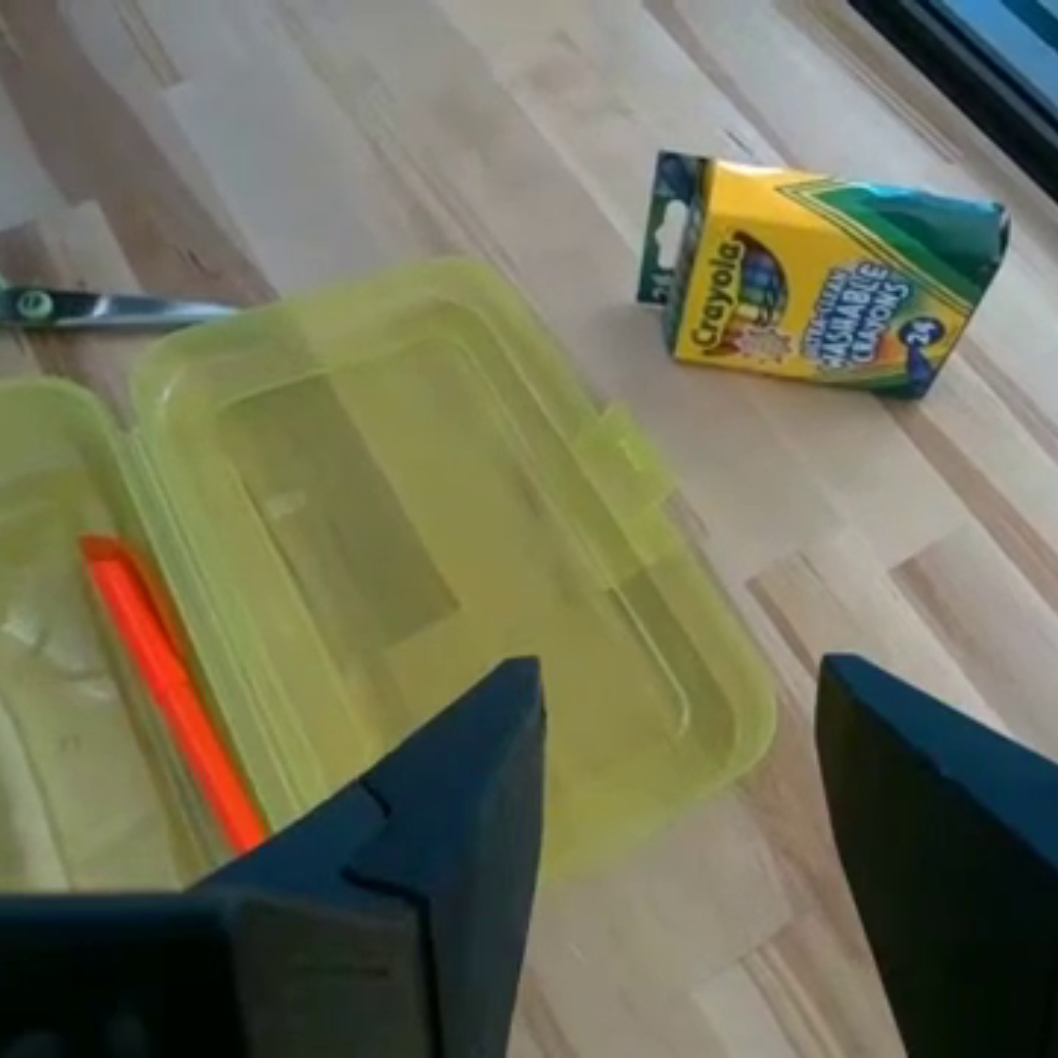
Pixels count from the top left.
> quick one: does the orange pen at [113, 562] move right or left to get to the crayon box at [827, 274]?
right
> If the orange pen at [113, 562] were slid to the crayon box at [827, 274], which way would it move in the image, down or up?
up
